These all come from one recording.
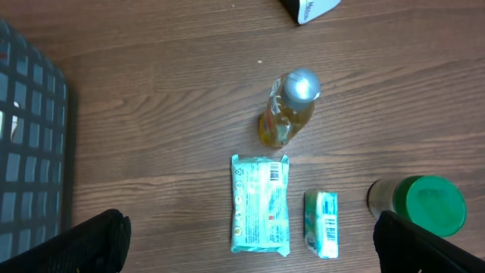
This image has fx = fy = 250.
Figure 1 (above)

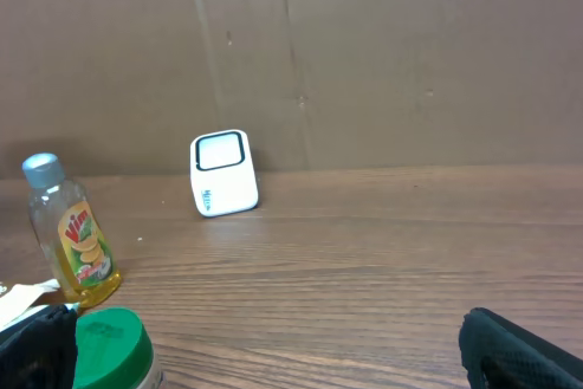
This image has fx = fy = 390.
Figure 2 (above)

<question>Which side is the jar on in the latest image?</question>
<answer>left</answer>
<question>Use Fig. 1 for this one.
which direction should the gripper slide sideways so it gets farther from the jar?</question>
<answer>left</answer>
